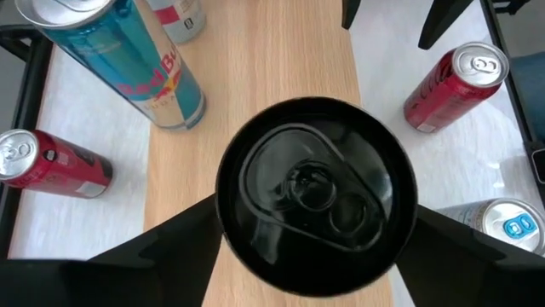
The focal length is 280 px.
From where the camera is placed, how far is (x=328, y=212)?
79 mm

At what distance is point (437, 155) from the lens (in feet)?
1.22

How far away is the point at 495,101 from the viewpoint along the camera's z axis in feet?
1.28

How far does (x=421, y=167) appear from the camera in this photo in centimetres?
36.9

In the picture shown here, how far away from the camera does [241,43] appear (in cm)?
27.0

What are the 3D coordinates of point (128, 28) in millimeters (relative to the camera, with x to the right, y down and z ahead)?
(-77, -67, 144)

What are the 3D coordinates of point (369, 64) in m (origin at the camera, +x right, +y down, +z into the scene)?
(0.144, -0.140, 0.420)

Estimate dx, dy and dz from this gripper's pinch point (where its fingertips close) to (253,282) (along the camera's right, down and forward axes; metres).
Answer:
(-0.026, 0.076, 0.097)

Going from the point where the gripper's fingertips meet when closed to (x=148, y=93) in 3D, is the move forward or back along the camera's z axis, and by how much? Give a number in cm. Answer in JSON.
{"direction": "forward", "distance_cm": 7.2}

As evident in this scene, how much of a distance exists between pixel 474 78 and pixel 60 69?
1.930ft

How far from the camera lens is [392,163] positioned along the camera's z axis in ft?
0.27

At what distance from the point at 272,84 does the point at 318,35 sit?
0.07 m

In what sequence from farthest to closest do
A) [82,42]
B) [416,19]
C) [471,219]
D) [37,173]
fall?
[416,19] > [37,173] > [471,219] > [82,42]

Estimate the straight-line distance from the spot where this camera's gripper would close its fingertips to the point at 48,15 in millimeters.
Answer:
144

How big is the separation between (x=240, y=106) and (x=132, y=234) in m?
0.25

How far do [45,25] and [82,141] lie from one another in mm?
347

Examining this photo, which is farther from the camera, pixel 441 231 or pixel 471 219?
pixel 471 219

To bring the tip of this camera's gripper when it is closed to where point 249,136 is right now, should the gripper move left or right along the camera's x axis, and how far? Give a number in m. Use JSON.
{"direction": "left", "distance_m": 0.018}

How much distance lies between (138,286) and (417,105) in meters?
0.37

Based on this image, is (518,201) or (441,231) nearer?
(441,231)

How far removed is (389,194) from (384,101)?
0.35m

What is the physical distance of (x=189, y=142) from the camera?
0.24 meters

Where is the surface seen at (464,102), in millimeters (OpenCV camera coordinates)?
(206, -58, 297)

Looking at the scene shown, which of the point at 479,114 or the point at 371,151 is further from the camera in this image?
the point at 479,114

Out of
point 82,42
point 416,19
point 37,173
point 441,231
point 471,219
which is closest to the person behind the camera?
point 441,231

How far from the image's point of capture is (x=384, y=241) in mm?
80

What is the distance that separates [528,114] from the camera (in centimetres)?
38.4
